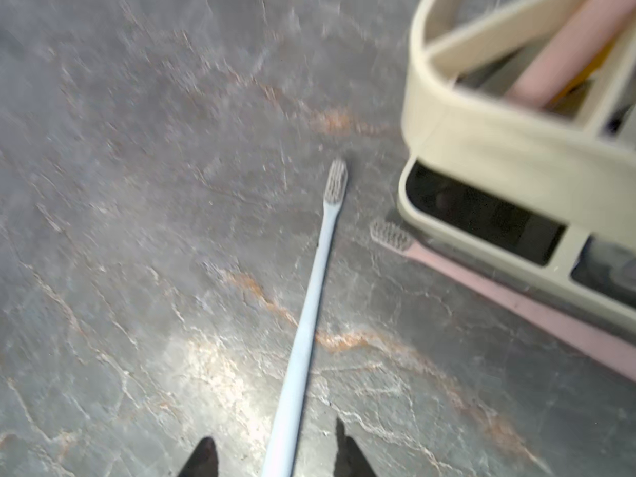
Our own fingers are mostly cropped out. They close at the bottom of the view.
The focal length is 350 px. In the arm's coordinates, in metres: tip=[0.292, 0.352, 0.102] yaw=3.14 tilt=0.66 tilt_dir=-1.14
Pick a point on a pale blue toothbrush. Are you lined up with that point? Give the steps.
Pale blue toothbrush: at (278, 461)
Where the gripper would land, going straight down: (328, 390)
Error right in the image ~ -0.028 m
Error up in the image ~ -0.037 m
Image right, in the arm's axes = (cos(yaw), sin(yaw)) = (cos(3.14), sin(3.14)) = (-1.000, 0.002)
Image up, in the arm's axes = (-sin(yaw), cos(yaw)) = (-0.002, -1.000)
Move = error right * image right + error up * image up = -0.028 * (-1.000, 0.002) + (-0.037) * (-0.002, -1.000) = (0.028, 0.037) m
New position = tip + move = (0.292, 0.352) + (0.028, 0.037) = (0.320, 0.389) m
Length of the move = sqrt(0.028**2 + 0.037**2) = 0.046 m
Lined up (within 0.02 m)? 0.046 >= 0.02, so no
